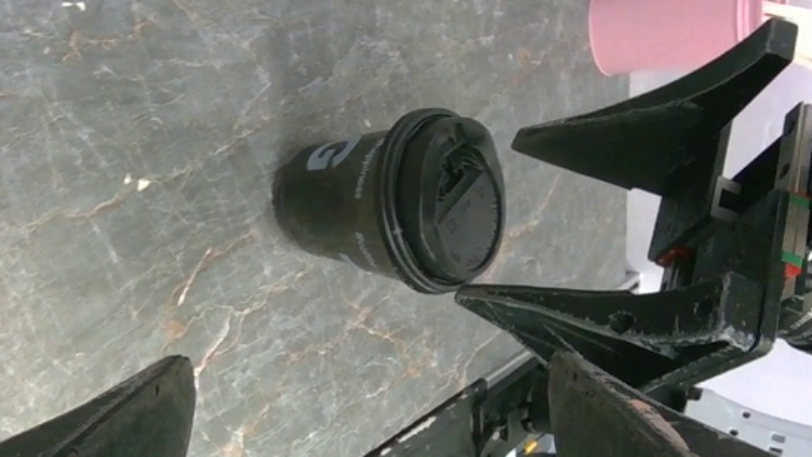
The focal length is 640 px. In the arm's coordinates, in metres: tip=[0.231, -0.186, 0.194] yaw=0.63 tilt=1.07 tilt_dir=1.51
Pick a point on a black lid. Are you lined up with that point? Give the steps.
Black lid: pixel (451, 199)
Where the gripper would land if it went straight down: (38, 288)
Gap right in the picture ≈ 0.147 m
Gap up in the picture ≈ 0.035 m
Picture right, in the arm's axes = (cos(yaw), sin(yaw)) = (cos(0.63), sin(0.63)) = (0.808, 0.589)
Picture up, in the arm's axes = (-sin(yaw), cos(yaw)) = (-0.589, 0.808)
Move = gap right · picture right + gap up · picture up = 0.147 · (0.808, 0.589) + 0.035 · (-0.589, 0.808) = (0.098, 0.115) m
Goal = tip + move = (0.231, -0.186) + (0.098, 0.115) = (0.329, -0.071) m
Distance to move = √(0.098² + 0.115²) = 0.151 m
Lined up (within 0.02 m)? 0.151 ≥ 0.02, so no
